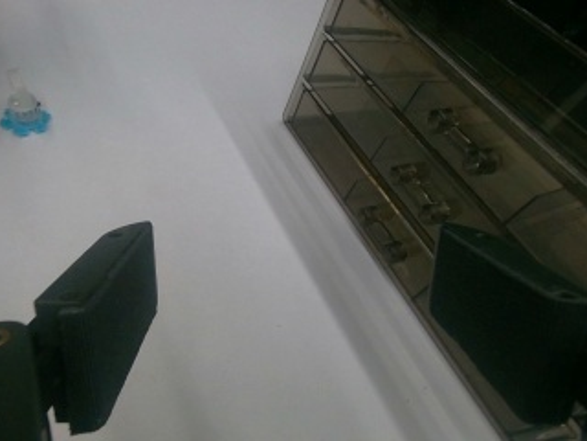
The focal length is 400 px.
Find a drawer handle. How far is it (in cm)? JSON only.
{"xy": [479, 158], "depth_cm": 16.6}
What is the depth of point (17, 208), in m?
0.193
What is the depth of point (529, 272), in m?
0.071
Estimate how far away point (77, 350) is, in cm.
6.2
